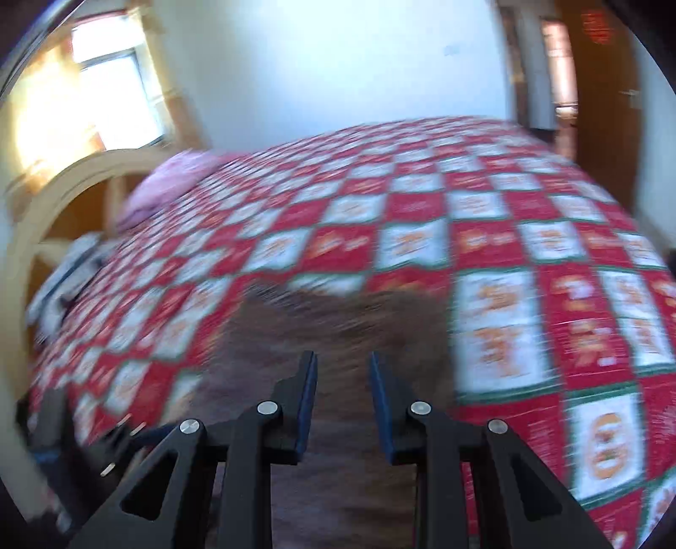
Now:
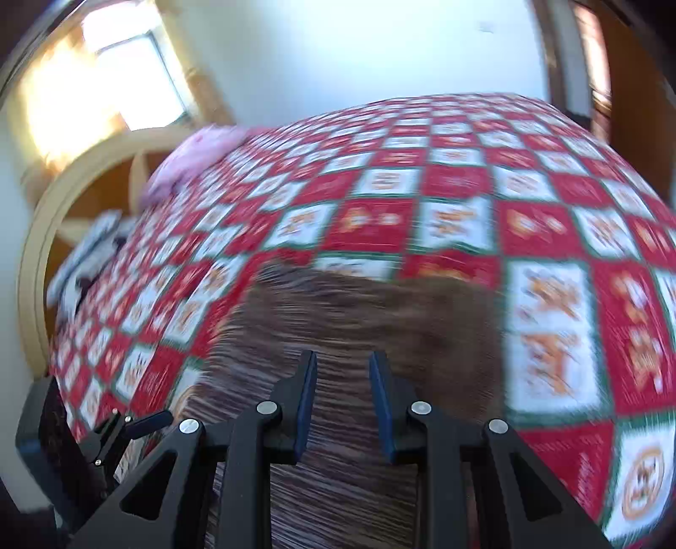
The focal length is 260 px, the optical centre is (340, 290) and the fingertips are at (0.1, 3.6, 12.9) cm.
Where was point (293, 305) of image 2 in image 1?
[276, 319]
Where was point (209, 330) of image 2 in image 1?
[199, 345]
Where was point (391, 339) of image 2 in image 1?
[361, 344]
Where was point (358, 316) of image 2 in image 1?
[332, 326]
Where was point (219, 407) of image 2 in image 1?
[216, 413]
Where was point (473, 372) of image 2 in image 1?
[430, 365]
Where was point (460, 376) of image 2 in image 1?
[419, 369]
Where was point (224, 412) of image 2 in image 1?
[222, 415]
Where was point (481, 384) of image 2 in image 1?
[438, 374]
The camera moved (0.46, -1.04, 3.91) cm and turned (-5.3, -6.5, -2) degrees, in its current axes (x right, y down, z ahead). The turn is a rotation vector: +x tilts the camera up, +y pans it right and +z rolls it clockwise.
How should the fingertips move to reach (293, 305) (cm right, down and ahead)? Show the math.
Match in image 1: (276, 319)
Lens distortion: small
Corrected for the turn = (276, 319) rotated by (5.3, 6.5, 2) degrees = (306, 293)
Disparity in x = 306 - 293 = 13 px
Pixels from centre = 306 - 340 = -34 px
Depth = (focal length * move right - pixels from centre * move ahead) / disparity = (260 * 0.46 - (-34) * 3.91) / 13 = (119.6 - (-132.94)) / 13 = 252.54 / 13 = 19.4 cm
Right of the camera = (x - centre x) * depth / focal length = (293 - 340) * 19.4 / 260 = -3.5 cm
Down from the camera = (y - centre y) * depth / focal length = (305 - 290) * 19.4 / 260 = 1.1 cm
Offset = (right, down, depth) - fingertips = (-3.5, 1.1, 19.4) - (0.1, 3.6, 12.9) = (-3.6, -2.5, 6.5) cm
Is that point where the fingertips would close? no
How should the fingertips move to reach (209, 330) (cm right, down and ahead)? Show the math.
Match in image 1: (199, 345)
Lens distortion: too large to triangulate
Depth by eye: about 25.3 cm
Right of the camera: about -14.2 cm
Down from the camera: about 4.3 cm
Offset = (right, down, depth) - fingertips = (-14.2, 4.3, 25.3) - (0.1, 3.6, 12.9) = (-14.3, 0.7, 12.4) cm
Is that point where the fingertips would close? no
